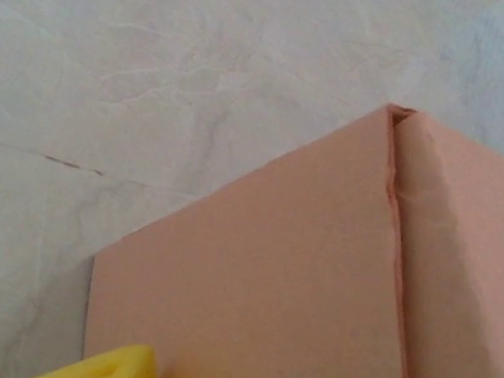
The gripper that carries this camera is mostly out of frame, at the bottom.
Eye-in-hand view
- Camera frame vertical offset sign from the gripper's centerline for the paper box seen at (x=323, y=313): up
- the paper box seen at (x=323, y=313) lateral side vs the fingertips: right
